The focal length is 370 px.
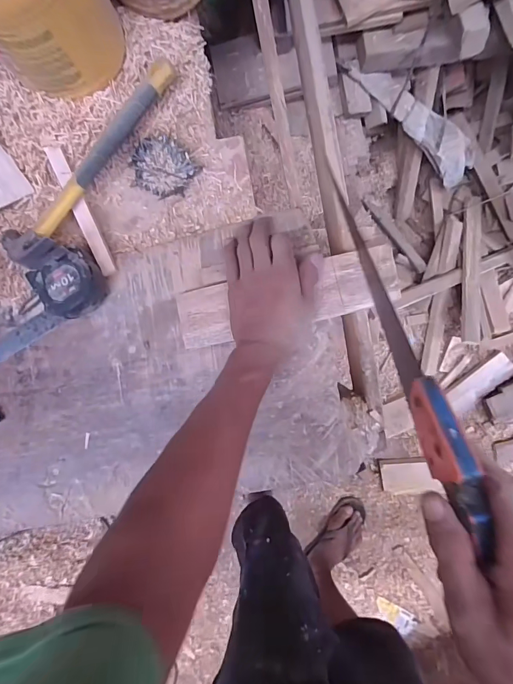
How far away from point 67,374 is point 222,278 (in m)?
0.25

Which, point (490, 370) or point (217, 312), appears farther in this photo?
point (490, 370)

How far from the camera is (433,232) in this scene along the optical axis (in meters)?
1.08

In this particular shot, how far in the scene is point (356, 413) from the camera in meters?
0.54

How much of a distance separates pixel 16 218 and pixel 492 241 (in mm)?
1147

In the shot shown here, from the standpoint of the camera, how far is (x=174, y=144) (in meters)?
0.50

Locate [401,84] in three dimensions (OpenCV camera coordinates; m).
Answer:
(0.321, -0.569, 0.827)

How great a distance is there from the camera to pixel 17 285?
1.711ft

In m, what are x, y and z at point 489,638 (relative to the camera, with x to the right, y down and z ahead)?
(0.139, 0.176, 0.222)

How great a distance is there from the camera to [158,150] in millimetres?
498

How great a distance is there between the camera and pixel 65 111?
50.5 centimetres

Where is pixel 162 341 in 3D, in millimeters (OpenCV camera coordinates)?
(-127, -1, 504)

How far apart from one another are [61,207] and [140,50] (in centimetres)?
24.4

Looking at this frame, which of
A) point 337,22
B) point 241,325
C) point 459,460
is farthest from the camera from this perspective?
point 337,22

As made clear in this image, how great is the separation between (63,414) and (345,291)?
413 millimetres

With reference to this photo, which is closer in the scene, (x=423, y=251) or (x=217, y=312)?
(x=217, y=312)

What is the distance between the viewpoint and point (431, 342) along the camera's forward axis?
1.05 m

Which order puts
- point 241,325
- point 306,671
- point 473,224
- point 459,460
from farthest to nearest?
point 473,224
point 306,671
point 241,325
point 459,460

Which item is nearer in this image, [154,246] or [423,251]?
[154,246]

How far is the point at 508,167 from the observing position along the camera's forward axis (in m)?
1.05

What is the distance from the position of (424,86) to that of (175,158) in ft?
2.25

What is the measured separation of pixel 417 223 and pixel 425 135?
258 millimetres

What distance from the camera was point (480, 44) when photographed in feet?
2.10
